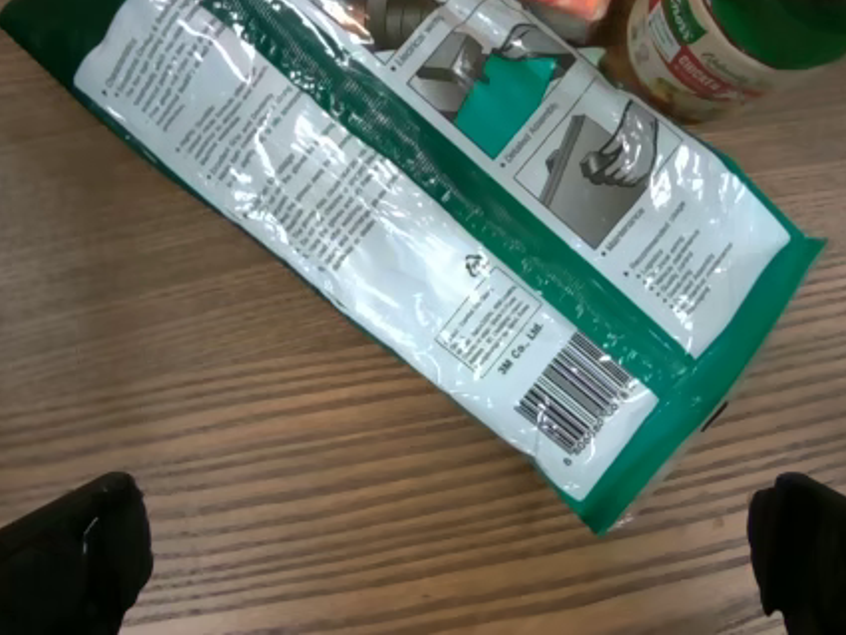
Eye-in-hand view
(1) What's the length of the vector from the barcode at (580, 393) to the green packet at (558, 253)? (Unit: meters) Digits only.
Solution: 0.051
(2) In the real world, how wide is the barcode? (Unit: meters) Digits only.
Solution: 0.035
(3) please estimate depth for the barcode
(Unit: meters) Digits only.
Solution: 0.231
